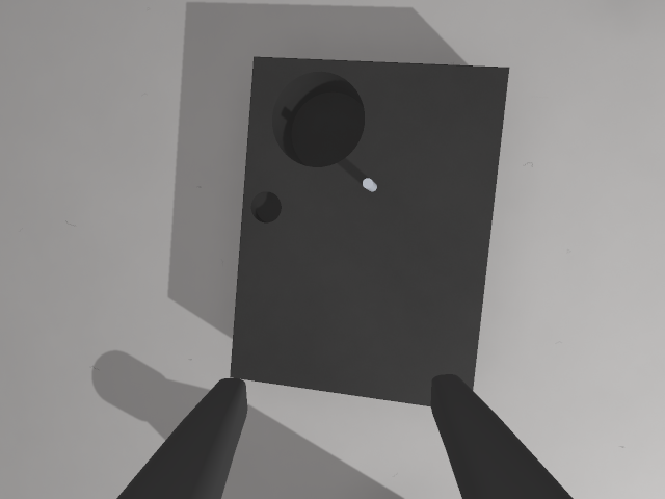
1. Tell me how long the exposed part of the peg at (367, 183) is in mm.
28 mm
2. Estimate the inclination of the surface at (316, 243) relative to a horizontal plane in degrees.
0 deg
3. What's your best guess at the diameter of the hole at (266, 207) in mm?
18 mm
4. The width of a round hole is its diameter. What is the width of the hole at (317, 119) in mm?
52 mm
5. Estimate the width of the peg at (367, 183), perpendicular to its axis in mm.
5 mm
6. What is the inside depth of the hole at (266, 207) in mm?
9 mm
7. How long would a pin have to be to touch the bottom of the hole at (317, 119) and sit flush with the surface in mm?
45 mm
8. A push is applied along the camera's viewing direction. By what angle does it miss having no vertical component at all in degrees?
80 deg
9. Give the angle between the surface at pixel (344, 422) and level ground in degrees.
0 deg
